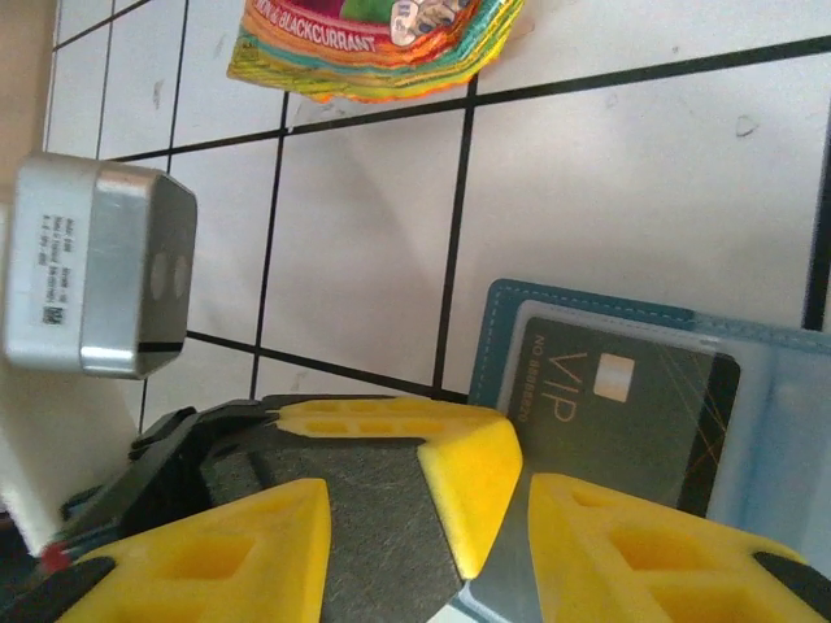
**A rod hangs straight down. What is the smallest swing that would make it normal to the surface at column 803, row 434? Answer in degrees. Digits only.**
2

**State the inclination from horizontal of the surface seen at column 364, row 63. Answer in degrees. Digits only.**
72

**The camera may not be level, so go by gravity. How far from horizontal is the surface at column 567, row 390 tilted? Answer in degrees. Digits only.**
4

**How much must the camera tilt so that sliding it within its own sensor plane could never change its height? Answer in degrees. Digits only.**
36

